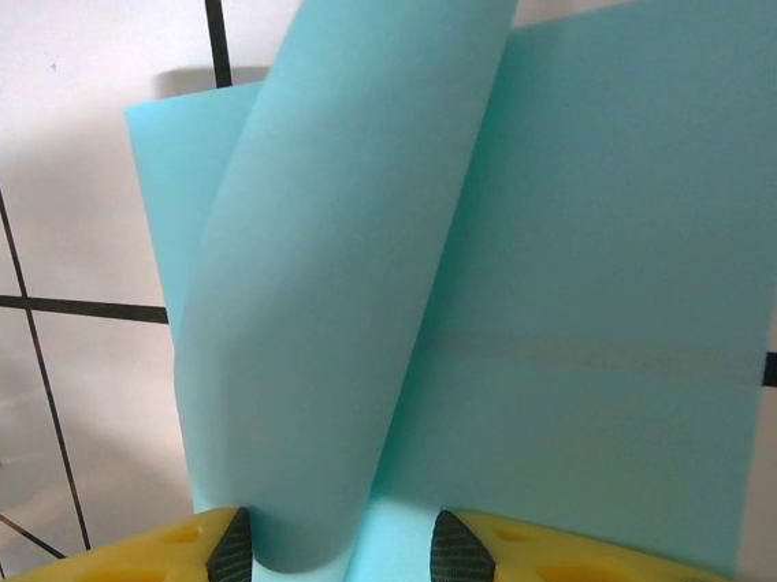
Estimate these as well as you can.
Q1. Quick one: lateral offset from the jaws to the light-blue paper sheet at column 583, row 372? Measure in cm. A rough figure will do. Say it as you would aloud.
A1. right: three centimetres

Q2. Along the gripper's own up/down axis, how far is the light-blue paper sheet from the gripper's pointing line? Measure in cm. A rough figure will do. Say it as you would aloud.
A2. up: four centimetres

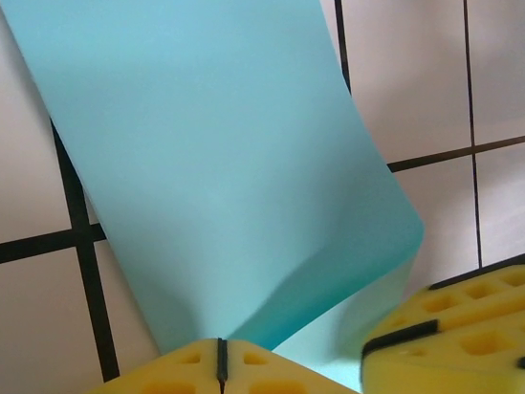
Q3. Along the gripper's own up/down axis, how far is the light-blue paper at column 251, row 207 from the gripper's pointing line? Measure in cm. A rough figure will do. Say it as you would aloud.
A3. up: three centimetres

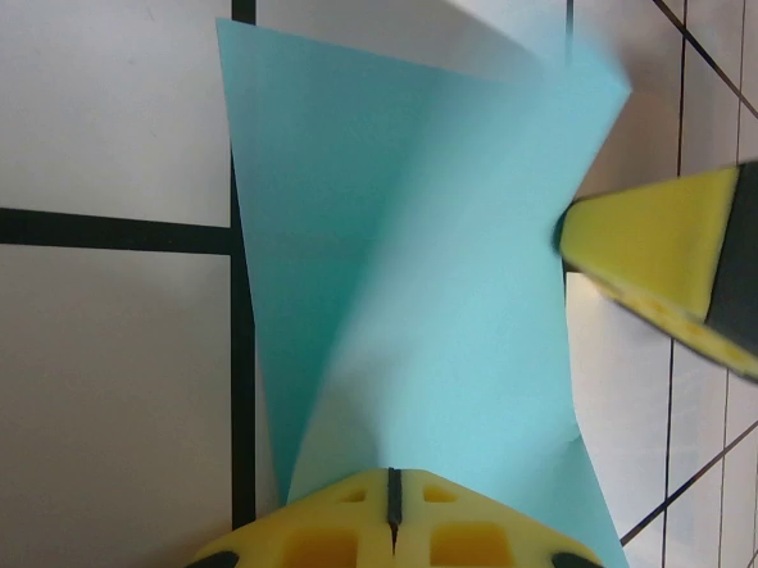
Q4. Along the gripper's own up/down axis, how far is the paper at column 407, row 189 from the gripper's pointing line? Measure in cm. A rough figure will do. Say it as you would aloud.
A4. up: five centimetres

